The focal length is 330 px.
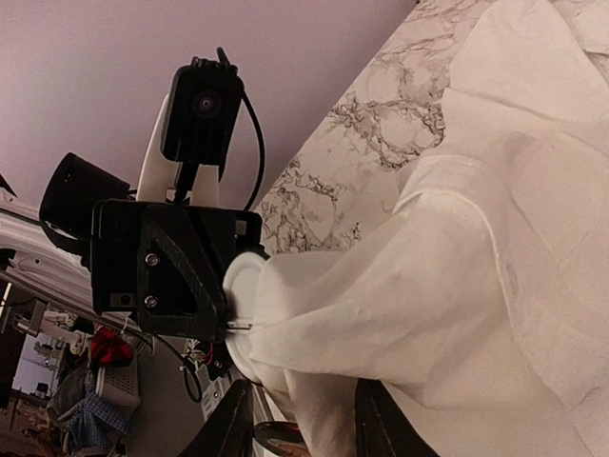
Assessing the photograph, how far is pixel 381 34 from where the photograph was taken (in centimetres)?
61.6

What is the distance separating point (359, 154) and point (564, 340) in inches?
13.68

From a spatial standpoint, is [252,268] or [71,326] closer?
[252,268]

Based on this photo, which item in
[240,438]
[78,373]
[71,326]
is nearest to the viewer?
[240,438]

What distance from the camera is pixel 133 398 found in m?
0.605

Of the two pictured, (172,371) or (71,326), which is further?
(71,326)

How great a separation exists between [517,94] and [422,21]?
0.310m

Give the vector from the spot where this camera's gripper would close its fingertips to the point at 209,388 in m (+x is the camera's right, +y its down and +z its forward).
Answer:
(-0.133, 0.194, 0.351)

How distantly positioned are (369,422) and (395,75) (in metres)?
0.507

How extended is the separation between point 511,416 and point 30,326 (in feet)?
3.352

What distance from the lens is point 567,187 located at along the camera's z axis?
0.185 m

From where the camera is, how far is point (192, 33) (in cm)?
49.4

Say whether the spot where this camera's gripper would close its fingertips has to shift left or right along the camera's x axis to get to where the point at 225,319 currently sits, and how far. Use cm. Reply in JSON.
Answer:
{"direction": "left", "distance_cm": 2.5}

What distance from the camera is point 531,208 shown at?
0.678ft

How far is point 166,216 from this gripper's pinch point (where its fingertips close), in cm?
10.1

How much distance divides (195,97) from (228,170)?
489mm

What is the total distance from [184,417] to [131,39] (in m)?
0.652

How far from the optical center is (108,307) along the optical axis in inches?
6.34

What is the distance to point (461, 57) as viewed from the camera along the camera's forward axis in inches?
13.70

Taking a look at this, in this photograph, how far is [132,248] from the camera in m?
0.162

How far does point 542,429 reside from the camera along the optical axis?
144 millimetres

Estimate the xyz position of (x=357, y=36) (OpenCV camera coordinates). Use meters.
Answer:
(0.127, -0.396, 0.602)

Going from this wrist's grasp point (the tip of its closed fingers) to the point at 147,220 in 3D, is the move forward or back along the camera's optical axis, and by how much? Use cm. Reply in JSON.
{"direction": "forward", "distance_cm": 5.2}

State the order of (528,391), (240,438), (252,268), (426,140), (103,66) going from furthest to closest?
1. (103,66)
2. (426,140)
3. (528,391)
4. (252,268)
5. (240,438)

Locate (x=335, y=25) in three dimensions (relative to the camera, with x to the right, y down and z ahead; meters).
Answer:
(0.078, -0.405, 0.576)

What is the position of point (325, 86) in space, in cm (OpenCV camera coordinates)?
(5.9, -28.5, 62.8)
